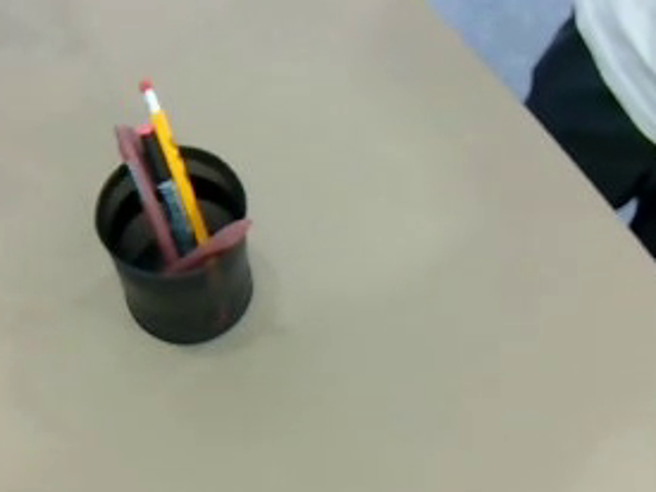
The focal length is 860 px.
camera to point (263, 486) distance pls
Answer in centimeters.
49.0
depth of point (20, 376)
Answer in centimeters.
51.3
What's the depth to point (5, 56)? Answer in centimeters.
63.3
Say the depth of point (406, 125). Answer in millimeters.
613
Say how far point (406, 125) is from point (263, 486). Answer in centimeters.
27.3
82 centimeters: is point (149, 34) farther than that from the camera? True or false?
false
